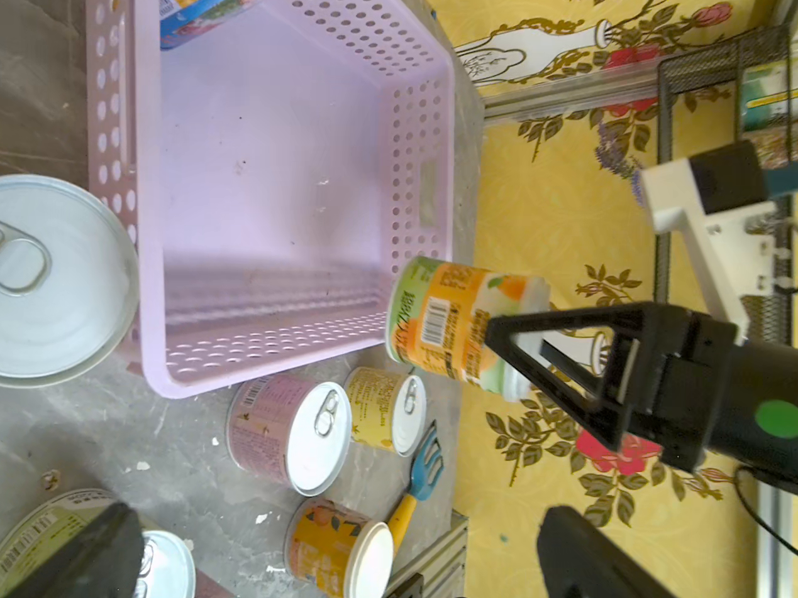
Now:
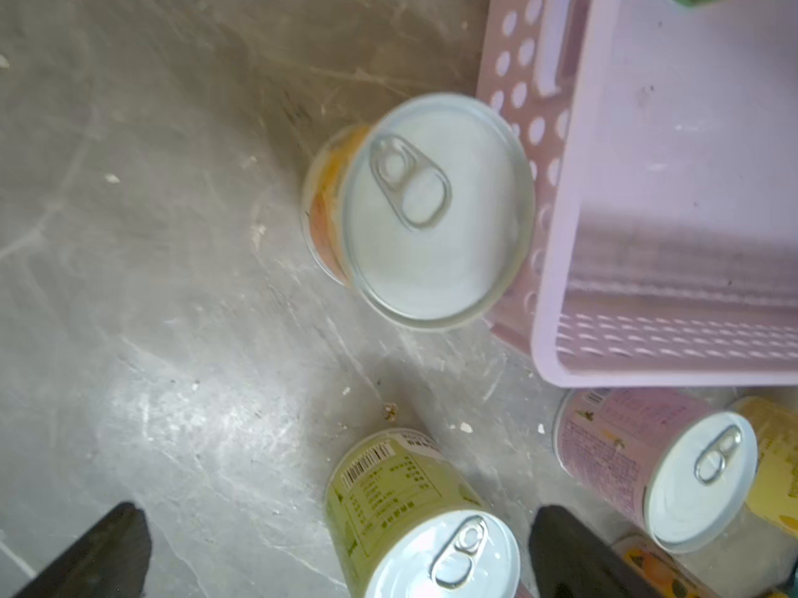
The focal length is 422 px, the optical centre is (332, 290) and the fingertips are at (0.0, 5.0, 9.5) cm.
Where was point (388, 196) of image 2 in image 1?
out of view
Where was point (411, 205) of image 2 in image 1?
[6, 273]
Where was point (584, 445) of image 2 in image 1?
[246, 442]
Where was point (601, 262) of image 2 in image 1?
[235, 294]
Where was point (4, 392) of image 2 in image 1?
out of view
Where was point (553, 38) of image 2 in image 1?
[129, 130]
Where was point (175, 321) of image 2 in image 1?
out of view
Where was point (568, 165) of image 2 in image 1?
[144, 228]
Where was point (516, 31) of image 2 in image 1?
[107, 118]
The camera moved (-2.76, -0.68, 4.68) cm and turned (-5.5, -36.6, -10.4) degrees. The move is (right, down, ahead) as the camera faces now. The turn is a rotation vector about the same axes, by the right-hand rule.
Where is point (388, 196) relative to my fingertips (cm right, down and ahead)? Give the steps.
Same point in image 1: out of view, so can't triangulate
Depth by eye: about 13.9 cm
Right of the camera: about 1.8 cm
Down from the camera: about -2.9 cm
From the fingertips = (right, down, depth) - fingertips = (1.8, -2.9, 13.9) - (0.0, 5.0, 9.5) = (1.8, -7.9, 4.4) cm
Between the fingers? no
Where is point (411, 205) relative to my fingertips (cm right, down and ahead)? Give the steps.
Same point in image 1: (6, 273)
Lens distortion: small
Corrected for the turn = (6, 273) rotated by (5.5, 36.6, 10.4) degrees = (331, 214)
Shift in x = 331 - 411 = -80 px
Pixels from centre = 331 - 332 = -1 px
Depth = (focal length * move right - pixels from centre * move ahead) / shift = (422 * (-2.76) - (-1) * 4.68) / (-80) = (-1164.72 - (-4.68)) / (-80) = -1160.04 / (-80) = 14.5 cm
Right of the camera: about 2.7 cm
Down from the camera: about -2.7 cm
From the fingertips = (right, down, depth) - fingertips = (2.7, -2.7, 14.5) - (0.0, 5.0, 9.5) = (2.7, -7.7, 5.0) cm
Between the fingers? no
